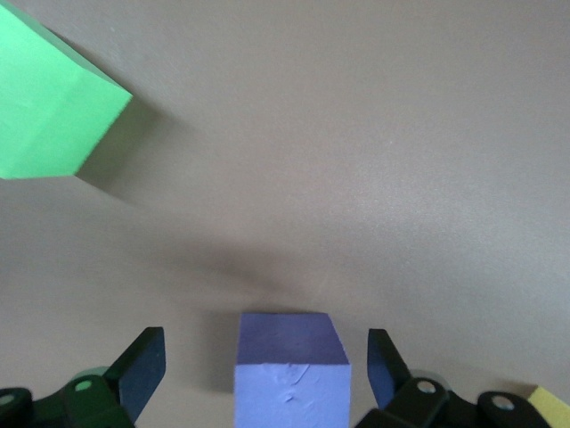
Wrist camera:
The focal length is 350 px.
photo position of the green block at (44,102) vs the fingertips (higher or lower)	Higher
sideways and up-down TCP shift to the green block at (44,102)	Left 3.6 inches; up 4.4 inches
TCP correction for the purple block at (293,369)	Right 0.5 inches; down 0.5 inches
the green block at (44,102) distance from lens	5.7 inches
